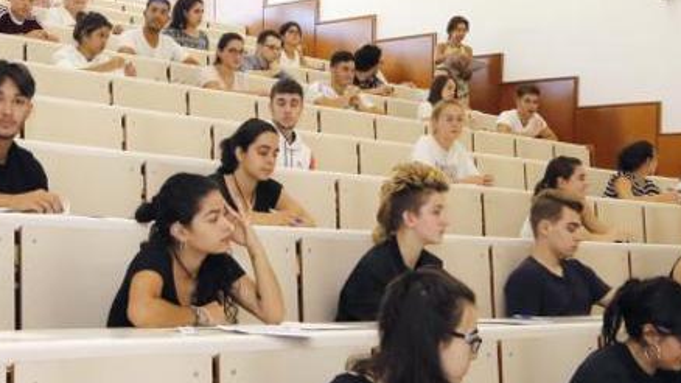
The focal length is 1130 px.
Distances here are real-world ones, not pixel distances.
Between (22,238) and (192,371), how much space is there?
0.62 m

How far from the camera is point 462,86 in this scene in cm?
635

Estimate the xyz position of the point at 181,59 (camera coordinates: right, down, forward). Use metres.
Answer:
(-0.75, -0.62, 5.32)

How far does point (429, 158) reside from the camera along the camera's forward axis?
414cm

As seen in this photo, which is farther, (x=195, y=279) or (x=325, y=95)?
(x=325, y=95)

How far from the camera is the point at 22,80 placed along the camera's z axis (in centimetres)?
253

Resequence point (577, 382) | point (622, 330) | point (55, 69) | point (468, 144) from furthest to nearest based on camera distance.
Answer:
point (468, 144)
point (55, 69)
point (622, 330)
point (577, 382)

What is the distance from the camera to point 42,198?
240 cm

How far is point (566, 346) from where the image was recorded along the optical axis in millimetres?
2295

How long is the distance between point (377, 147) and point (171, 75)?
1118mm

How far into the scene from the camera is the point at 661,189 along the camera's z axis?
5.39 m

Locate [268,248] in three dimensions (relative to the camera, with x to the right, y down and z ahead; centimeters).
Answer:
(-16, 13, 256)

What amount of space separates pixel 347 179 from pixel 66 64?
56.3 inches

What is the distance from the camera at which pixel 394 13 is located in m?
7.67

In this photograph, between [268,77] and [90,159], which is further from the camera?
[268,77]

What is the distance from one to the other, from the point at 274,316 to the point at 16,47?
2456 mm

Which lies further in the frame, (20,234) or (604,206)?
(604,206)

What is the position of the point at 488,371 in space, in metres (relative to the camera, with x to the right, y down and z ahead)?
(0.28, 0.34, 2.12)

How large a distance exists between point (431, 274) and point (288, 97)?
219cm

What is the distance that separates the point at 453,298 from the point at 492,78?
17.7 feet

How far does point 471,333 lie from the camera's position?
1.71 meters

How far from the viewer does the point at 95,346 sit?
1529mm

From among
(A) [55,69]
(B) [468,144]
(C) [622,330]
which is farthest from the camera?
(B) [468,144]
